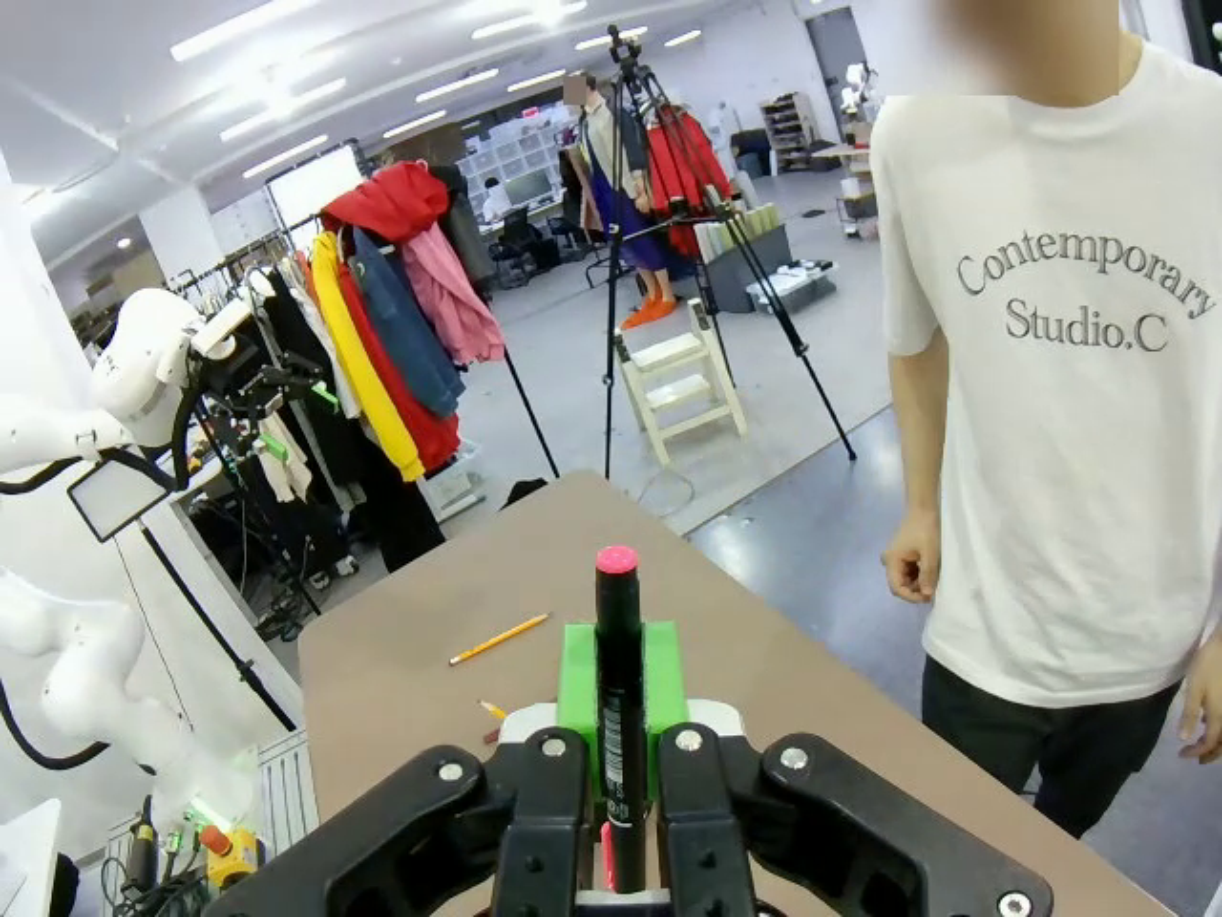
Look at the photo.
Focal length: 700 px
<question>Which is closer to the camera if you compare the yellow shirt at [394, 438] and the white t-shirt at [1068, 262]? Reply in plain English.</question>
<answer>The white t-shirt.</answer>
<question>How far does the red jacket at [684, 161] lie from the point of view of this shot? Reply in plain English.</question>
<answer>Roughly 435.9 cm from the viewpoint.</answer>
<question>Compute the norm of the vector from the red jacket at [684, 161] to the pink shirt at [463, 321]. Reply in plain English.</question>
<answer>That's roughly 292.6 cm.</answer>
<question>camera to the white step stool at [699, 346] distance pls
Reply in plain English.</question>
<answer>Looks like 293.7 cm.</answer>
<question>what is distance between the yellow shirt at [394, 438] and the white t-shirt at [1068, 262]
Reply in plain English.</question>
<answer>Around 185.7 cm.</answer>
